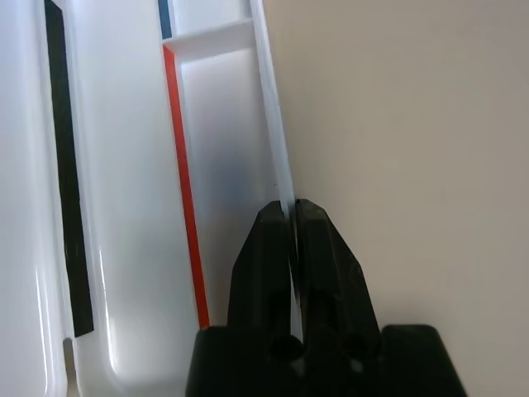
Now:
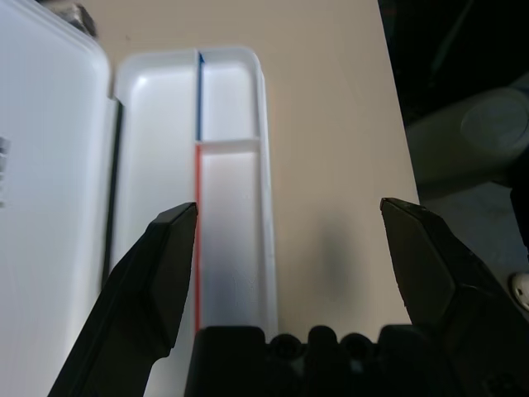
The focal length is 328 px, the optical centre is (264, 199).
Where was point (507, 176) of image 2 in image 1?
out of view
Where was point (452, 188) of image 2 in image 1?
out of view
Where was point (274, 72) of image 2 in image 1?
out of view
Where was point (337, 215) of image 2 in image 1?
out of view
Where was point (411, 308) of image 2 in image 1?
on the gripper
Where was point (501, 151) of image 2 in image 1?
out of view
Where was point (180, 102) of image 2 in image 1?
out of view
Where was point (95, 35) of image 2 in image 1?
out of view
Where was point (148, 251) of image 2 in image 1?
on the gripper
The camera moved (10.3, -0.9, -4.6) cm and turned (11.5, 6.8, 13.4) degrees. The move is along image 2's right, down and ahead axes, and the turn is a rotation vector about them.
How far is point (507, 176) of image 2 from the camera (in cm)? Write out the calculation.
Same point in image 1: out of view, so can't triangulate
Estimated depth ≈ 32.4 cm
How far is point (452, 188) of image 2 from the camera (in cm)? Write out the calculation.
Same point in image 1: out of view, so can't triangulate
Estimated depth ≈ 34.9 cm
